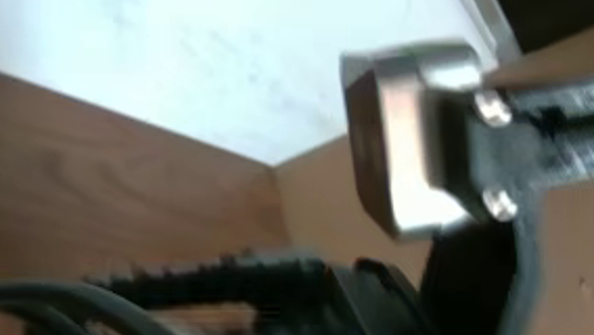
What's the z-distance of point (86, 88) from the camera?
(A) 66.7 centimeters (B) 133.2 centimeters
A
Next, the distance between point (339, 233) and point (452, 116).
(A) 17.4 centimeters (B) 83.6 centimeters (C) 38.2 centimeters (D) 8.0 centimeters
B
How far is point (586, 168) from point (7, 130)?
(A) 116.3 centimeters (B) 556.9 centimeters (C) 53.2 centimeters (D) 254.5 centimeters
C
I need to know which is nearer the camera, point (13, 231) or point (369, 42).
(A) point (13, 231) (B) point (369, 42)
A
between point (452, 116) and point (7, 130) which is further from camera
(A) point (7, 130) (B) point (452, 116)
A
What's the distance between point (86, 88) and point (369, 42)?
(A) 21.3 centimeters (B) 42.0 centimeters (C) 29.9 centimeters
C
